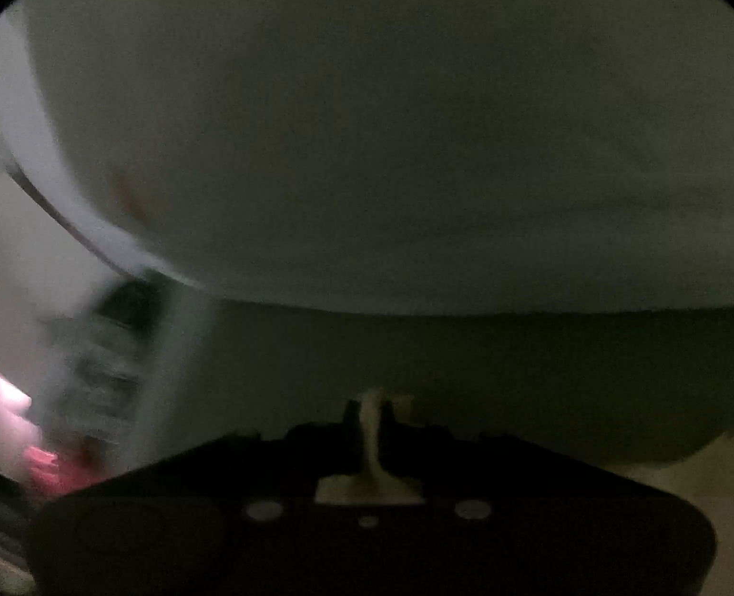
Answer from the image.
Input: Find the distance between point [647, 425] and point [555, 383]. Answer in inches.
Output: 2.2 inches.
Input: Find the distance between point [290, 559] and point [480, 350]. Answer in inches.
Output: 6.9 inches.
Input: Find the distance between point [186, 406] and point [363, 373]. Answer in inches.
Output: 9.5 inches.
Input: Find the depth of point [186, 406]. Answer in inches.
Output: 13.7 inches.
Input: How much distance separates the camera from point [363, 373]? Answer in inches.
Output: 9.3 inches.
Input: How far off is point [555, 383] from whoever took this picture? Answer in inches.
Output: 6.4 inches.
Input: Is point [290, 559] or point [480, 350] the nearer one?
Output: Point [290, 559].
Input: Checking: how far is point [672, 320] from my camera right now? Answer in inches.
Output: 5.3 inches.
